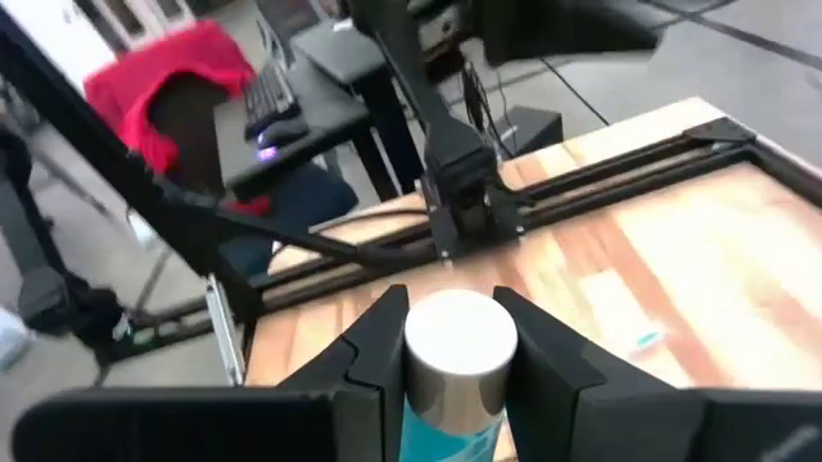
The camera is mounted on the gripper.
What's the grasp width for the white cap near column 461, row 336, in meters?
0.019 m
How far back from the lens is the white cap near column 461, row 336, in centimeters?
8.2 cm
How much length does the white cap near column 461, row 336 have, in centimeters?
2.9 cm
